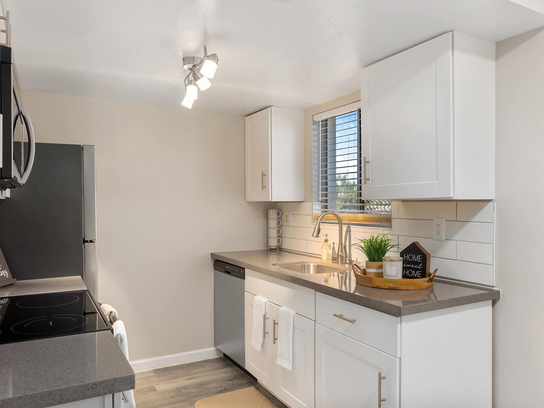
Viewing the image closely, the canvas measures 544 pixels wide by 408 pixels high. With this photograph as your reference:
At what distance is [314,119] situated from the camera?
3.37 m

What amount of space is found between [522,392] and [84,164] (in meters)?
2.70

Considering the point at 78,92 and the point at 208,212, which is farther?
the point at 208,212

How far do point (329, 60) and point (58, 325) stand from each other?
1860 millimetres

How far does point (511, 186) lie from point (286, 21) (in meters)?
1.33

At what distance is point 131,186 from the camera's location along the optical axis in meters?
3.26

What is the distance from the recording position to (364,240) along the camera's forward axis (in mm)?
2328

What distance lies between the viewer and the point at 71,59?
230 cm

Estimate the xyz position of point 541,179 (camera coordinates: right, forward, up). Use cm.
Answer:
(123, 183, 11)

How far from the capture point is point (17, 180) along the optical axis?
1.46m

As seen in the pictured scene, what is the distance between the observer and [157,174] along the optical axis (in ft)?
11.1

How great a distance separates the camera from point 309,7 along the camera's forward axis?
1.67m

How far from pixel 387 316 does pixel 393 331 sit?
7 centimetres

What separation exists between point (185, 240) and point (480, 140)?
2416mm

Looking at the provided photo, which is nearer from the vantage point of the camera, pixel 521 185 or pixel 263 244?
pixel 521 185

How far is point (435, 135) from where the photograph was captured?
1.95m

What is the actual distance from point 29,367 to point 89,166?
5.51 ft

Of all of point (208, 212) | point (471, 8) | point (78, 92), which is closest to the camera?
point (471, 8)

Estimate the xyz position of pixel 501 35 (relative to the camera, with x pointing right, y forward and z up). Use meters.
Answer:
(1.10, 1.92, 0.81)

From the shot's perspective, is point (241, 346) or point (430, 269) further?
point (241, 346)

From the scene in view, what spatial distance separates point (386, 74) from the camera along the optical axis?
220 centimetres

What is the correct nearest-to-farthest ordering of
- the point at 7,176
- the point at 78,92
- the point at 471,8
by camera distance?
the point at 7,176, the point at 471,8, the point at 78,92

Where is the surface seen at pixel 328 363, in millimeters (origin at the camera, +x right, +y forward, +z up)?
(299, 2128, -844)
